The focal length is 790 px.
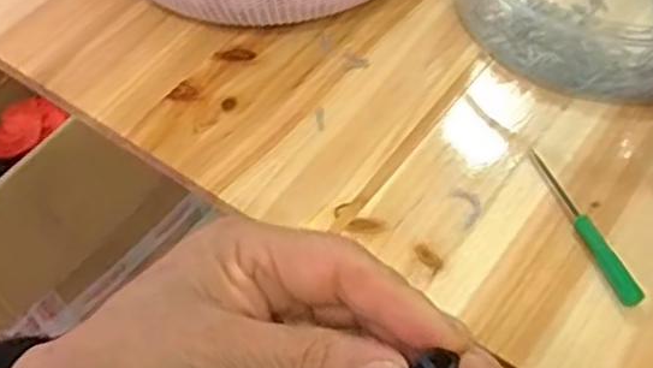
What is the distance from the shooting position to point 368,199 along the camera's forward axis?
0.407 meters

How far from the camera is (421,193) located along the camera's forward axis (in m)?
0.407

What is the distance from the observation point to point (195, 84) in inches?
18.42

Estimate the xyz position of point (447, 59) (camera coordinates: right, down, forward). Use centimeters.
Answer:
(7.2, -7.4, 46.8)

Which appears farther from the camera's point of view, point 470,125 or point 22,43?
point 22,43

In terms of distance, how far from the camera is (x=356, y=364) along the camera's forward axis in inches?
9.09

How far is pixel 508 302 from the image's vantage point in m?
0.365

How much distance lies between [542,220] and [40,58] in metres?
0.319

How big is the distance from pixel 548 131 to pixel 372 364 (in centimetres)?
24.1

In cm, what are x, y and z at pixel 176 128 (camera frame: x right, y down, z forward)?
(-8.5, -3.2, 44.8)

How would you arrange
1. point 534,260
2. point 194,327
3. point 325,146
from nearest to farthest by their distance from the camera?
1. point 194,327
2. point 534,260
3. point 325,146

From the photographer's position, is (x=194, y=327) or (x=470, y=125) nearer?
(x=194, y=327)

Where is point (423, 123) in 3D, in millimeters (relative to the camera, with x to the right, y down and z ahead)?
(54, -34, 436)

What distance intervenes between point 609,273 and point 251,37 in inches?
10.01

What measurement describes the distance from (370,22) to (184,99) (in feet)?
0.412

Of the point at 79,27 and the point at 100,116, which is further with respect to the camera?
the point at 79,27

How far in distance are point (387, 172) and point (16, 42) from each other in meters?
0.261

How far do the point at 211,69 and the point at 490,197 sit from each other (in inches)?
7.35

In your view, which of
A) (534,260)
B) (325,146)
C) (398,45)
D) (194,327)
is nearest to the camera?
(194,327)

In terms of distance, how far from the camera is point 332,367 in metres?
0.232

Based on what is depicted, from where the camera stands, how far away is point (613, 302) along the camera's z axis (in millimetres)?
361

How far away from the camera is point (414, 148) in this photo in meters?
0.425

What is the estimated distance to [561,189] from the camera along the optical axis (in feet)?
1.323
